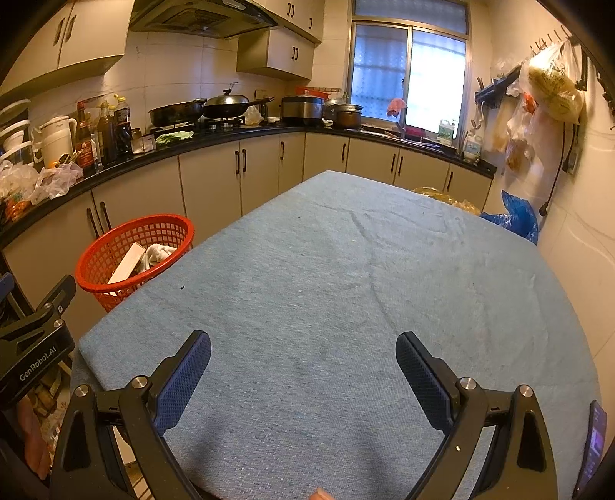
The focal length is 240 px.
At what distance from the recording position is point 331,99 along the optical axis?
5.576 ft

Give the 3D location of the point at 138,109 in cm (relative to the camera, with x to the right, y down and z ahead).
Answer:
(-92.1, -87.2, 85.5)

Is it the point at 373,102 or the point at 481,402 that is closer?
the point at 481,402

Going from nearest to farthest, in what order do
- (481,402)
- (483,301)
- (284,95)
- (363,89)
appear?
(481,402) < (483,301) < (363,89) < (284,95)

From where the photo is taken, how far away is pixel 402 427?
0.430 feet

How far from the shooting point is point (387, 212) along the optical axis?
0.44 meters

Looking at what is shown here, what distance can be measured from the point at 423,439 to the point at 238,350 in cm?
16.4

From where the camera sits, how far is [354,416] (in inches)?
5.55

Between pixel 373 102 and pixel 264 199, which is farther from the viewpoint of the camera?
pixel 373 102

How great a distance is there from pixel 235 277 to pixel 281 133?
140.7cm

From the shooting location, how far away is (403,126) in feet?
5.30

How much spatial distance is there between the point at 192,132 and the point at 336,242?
990 mm

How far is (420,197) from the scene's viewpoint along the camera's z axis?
1.826ft

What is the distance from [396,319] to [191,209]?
998 millimetres

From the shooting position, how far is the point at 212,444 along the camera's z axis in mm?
114

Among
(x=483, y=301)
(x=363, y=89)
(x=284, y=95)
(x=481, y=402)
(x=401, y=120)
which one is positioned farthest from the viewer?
(x=284, y=95)

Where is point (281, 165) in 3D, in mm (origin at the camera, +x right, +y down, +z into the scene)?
(-144, -680, 1513)

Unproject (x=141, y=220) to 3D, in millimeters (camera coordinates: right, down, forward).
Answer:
(-295, -82, 351)

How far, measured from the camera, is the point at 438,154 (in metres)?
1.27

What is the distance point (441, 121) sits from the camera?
1.52 metres

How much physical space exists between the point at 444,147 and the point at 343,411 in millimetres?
2088

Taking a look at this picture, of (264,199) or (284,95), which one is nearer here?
(264,199)

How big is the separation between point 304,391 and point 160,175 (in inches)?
36.01
